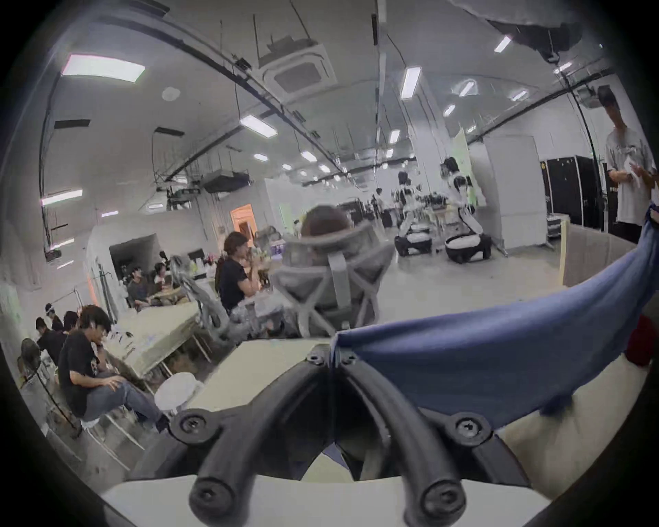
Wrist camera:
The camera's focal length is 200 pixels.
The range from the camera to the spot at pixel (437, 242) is 3.302m.
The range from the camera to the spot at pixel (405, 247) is 3.375m.
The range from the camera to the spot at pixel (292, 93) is 2.354m.
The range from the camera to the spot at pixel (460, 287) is 1.854m.
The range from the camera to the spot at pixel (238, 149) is 5.704m.
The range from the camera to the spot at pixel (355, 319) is 0.926m.
